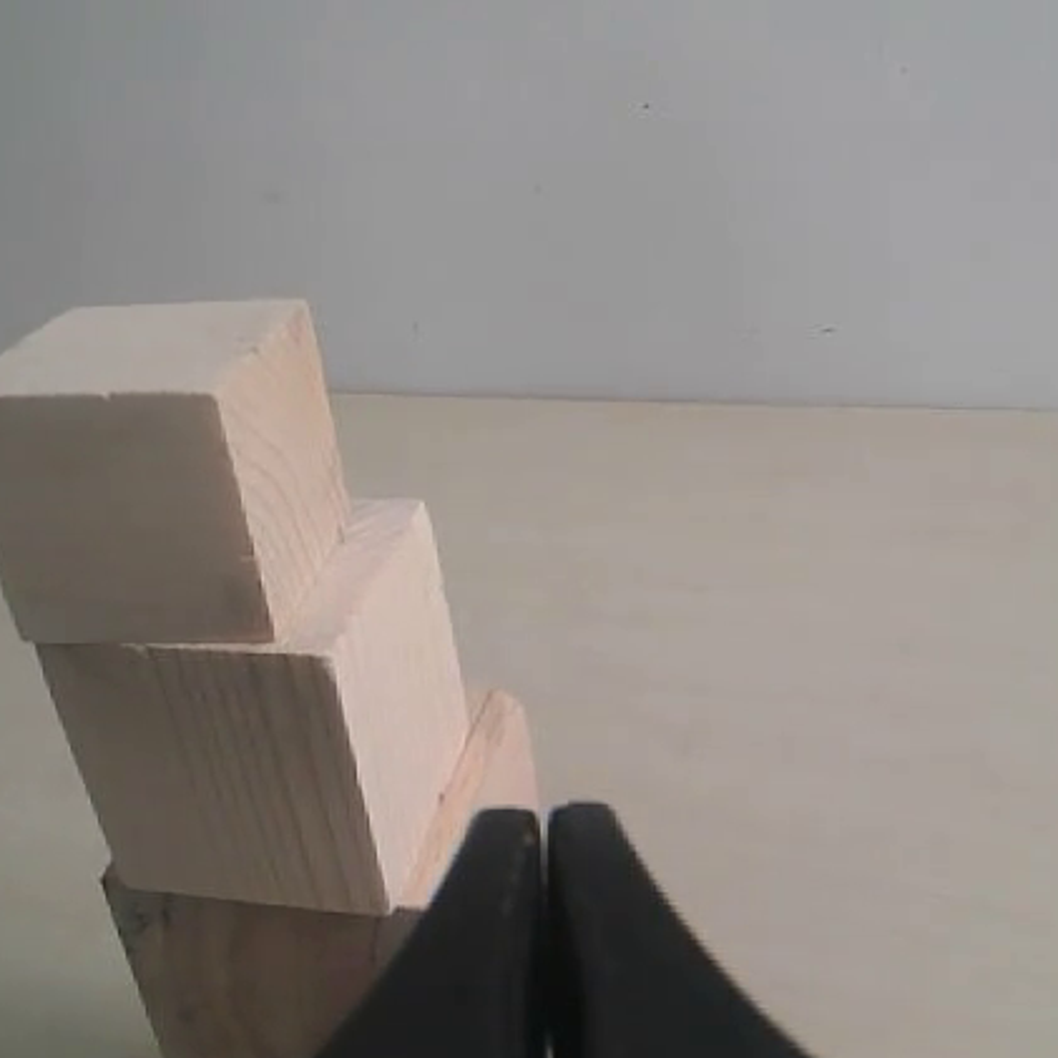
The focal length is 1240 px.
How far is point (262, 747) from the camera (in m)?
0.182
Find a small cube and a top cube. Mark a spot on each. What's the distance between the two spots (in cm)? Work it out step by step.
Small cube: pixel (257, 772), depth ≈ 18.5 cm
Top cube: pixel (144, 451), depth ≈ 16.2 cm
Offset in the image plane ≈ 4.7 cm
Depth offset = 18.5 − 16.2 = 2.3 cm
Distance = √(offset in the image plane² + depth offset²) = √(4.7² + 2.3²) = 5.2 cm
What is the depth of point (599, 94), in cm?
62.0
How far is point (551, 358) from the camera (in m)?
0.714
